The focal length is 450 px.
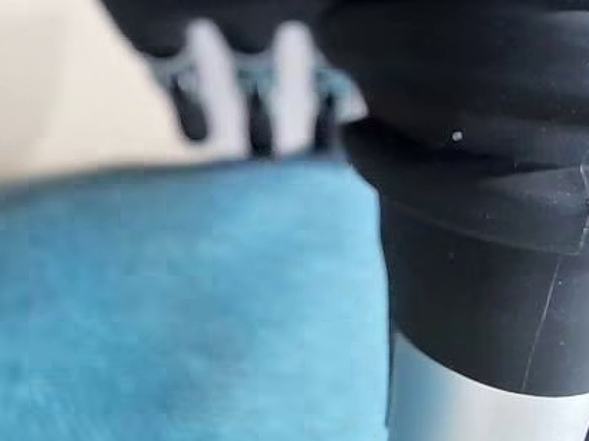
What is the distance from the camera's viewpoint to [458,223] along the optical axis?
0.063 meters

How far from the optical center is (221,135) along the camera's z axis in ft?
0.511

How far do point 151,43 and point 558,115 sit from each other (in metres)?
0.090

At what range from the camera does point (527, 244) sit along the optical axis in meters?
0.059

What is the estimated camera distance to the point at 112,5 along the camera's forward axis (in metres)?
0.098

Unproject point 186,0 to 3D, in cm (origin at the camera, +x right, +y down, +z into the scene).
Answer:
(-2.2, -4.4, 9.3)

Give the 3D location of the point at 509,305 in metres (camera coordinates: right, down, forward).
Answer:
(0.034, 0.013, 0.069)

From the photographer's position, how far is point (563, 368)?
0.072 m

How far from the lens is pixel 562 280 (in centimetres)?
6.5

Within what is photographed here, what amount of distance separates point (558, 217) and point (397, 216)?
0.085 feet

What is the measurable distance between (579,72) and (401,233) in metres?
0.036

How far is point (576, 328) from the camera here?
0.224ft

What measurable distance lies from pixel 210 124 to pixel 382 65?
0.315 ft

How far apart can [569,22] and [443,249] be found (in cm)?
3.5

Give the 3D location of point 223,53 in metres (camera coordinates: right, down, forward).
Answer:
(-0.019, -0.046, 0.126)

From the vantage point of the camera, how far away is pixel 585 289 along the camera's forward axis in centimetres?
6.6

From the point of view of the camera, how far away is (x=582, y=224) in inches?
2.18

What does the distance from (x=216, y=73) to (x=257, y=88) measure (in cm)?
1.8
